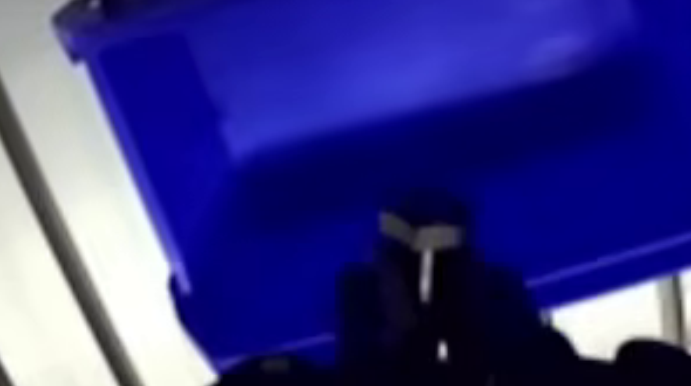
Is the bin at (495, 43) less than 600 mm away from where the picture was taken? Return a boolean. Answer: true
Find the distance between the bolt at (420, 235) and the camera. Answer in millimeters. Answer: roughly 166 mm
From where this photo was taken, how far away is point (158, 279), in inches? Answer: roughly 11.9 in
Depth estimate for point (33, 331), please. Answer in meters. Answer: roughly 0.310 m
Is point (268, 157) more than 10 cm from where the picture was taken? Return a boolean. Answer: true
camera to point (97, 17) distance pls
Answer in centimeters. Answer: roughly 20.6 cm
